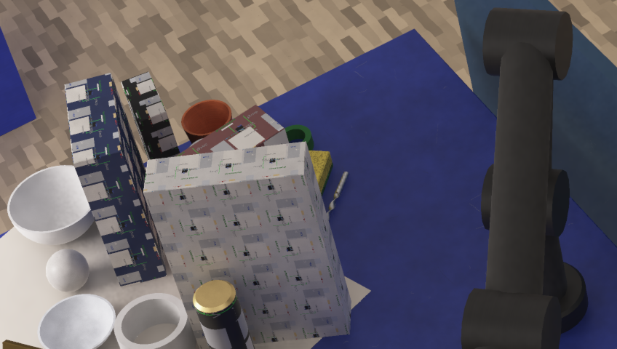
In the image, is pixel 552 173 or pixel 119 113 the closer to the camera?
pixel 552 173

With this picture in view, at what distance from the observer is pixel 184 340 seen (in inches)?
111.11

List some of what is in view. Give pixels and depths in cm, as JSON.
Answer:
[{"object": "bowl", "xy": [51, 206], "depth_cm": 308.0}]

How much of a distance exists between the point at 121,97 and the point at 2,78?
0.820ft

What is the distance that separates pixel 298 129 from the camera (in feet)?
10.090

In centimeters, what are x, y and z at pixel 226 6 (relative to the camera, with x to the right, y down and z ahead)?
(-17.2, -35.2, 473.4)

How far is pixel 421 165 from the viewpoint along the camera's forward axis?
9.856 feet

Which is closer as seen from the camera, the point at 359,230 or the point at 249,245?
the point at 249,245

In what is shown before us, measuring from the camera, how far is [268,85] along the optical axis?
4.529 meters

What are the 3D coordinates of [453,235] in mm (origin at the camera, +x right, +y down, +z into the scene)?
(187, 78, 2901)

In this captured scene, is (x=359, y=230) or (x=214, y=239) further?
(x=359, y=230)

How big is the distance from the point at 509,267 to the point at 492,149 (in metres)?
0.647

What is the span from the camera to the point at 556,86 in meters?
2.992

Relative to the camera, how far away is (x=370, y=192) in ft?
9.802

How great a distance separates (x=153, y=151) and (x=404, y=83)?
15.19 inches

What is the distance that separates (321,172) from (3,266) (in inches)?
17.56

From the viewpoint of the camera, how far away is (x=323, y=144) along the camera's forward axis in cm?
307.2

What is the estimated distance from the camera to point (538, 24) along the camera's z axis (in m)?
2.568
